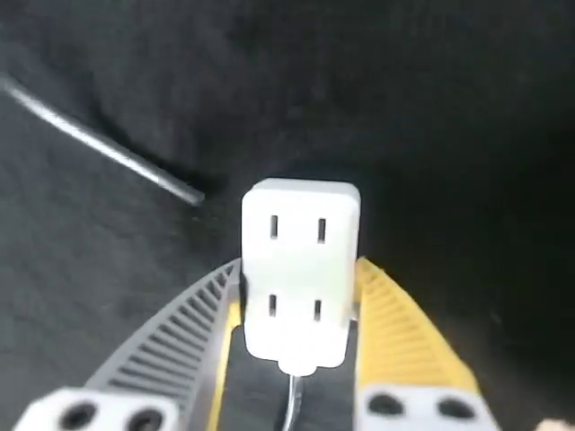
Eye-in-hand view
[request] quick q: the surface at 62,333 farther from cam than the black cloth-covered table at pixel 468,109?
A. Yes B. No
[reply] A
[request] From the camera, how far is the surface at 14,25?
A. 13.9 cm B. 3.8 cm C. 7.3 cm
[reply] A
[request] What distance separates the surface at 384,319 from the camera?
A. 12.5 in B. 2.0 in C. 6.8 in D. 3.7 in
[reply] D
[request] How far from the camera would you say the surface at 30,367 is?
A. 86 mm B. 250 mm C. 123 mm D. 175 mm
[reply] D
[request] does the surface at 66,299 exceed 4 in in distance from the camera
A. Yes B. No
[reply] A
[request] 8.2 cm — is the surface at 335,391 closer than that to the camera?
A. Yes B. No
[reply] B
